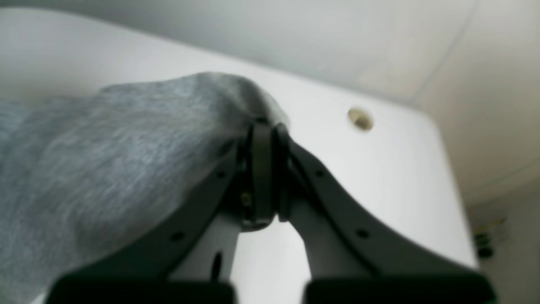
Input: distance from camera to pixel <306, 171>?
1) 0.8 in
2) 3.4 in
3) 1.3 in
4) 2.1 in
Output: 2) 3.4 in
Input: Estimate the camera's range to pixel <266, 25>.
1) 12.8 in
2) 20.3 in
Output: 2) 20.3 in
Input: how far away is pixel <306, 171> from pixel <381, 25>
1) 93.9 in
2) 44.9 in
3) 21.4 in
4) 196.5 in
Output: 3) 21.4 in
